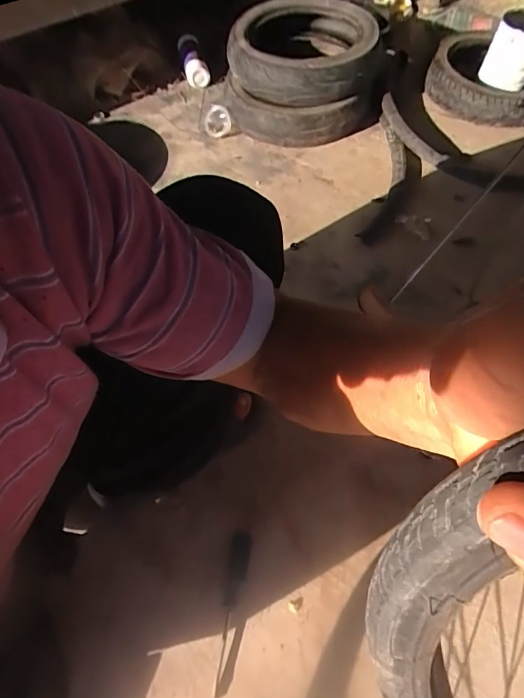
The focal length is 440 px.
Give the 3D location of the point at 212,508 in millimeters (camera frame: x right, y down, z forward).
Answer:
(-73, 237, 653)

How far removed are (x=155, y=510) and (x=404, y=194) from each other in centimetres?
87.0

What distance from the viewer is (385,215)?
0.987m

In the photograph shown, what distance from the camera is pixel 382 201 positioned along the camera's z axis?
1028 millimetres

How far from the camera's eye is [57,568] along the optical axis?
621mm

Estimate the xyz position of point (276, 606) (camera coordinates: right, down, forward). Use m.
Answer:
(0.020, 0.347, 0.591)

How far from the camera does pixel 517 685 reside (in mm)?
549

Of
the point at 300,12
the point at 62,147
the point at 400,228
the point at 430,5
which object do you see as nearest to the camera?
the point at 62,147

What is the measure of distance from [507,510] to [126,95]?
1.482m

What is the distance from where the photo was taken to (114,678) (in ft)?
1.846

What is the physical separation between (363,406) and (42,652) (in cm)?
60.2

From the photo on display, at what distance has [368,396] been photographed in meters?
0.225

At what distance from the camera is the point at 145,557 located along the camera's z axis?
2.085 feet

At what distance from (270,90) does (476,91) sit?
20.69 inches

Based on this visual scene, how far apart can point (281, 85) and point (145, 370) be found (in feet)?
3.415

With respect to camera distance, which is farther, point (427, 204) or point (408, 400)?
point (427, 204)

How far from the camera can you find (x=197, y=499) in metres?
0.661

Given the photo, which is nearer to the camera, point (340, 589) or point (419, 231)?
point (340, 589)

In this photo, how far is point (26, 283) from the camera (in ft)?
0.716

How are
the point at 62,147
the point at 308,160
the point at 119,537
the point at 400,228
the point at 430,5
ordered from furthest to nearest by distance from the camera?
the point at 430,5, the point at 308,160, the point at 400,228, the point at 119,537, the point at 62,147

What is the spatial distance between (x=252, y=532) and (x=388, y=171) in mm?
928

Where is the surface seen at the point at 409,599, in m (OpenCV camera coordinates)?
(0.056, 0.094, 0.165)
